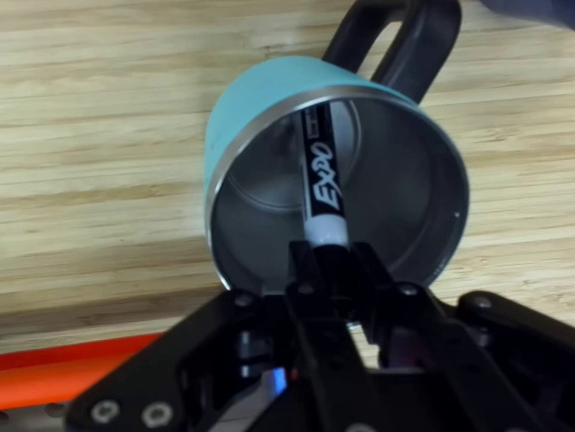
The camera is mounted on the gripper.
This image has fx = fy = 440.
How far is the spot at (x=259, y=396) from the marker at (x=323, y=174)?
20.7 centimeters

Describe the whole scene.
A light blue mug with a dark handle and a metallic interior is in the middle of the view, with a black Expo marker extending into it. A black gripper reaches in from the bottom edge. A bright orange-red object is at the lower left, and the surface underneath has a light wood grain.

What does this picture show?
A black robotic gripper is seen from above with an Expo marker at a light blue mug with a metal interior.

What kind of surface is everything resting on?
It is a light-coloured surface with a wood grain.

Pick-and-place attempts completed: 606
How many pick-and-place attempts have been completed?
606 pick-and-place attempts have been completed.

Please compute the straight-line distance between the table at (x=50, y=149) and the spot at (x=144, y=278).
9.5 centimeters

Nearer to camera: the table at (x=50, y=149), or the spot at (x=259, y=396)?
the table at (x=50, y=149)

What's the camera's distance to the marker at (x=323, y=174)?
17.9 centimeters

